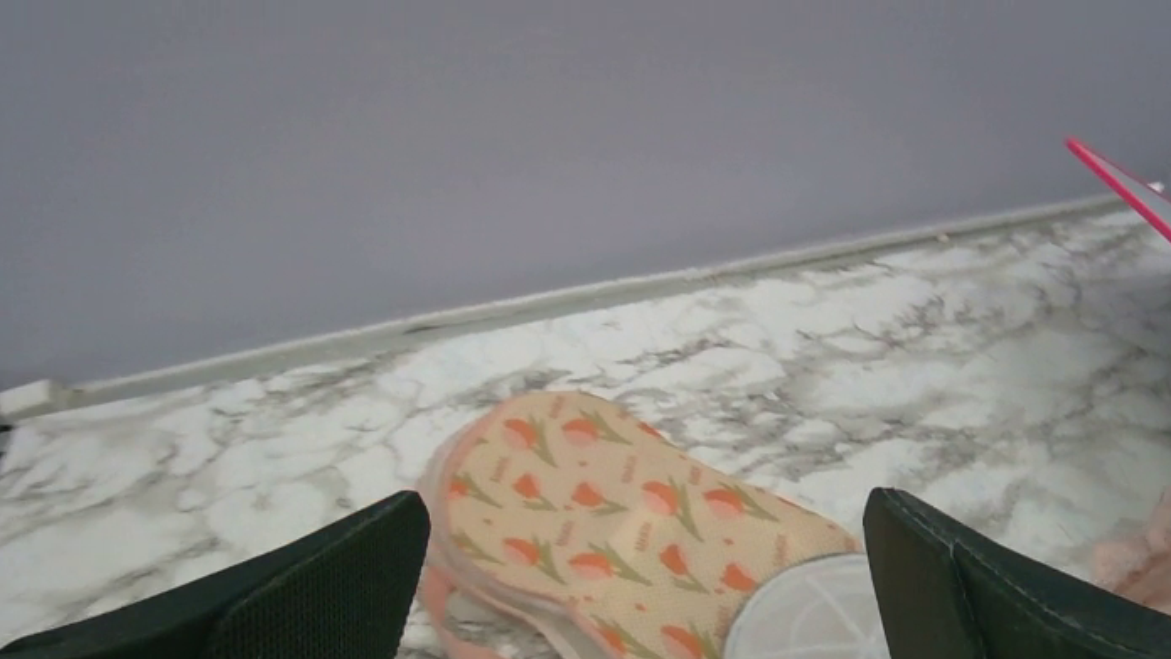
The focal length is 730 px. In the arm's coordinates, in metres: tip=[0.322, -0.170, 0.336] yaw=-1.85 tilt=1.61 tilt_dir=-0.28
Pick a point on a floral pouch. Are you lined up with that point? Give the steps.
Floral pouch: pixel (617, 540)
Going straight down, the gripper lands: below the picture
Error right in the picture ≈ -0.027 m
Error up in the picture ≈ 0.173 m
Picture right, in the arm's axes = (cos(yaw), sin(yaw)) = (cos(-1.85), sin(-1.85)) = (-0.276, -0.961)
Picture up, in the arm's axes = (-sin(yaw), cos(yaw)) = (0.961, -0.276)
Move = error right · picture right + error up · picture up = -0.027 · (-0.276, -0.961) + 0.173 · (0.961, -0.276) = (0.174, -0.022) m
Target = tip + move = (0.322, -0.170) + (0.174, -0.022) = (0.496, -0.192) m
Length of the move = √(0.174² + (-0.022)²) = 0.175 m
Lined up (within 0.02 m)? 0.175 ≥ 0.02, so no
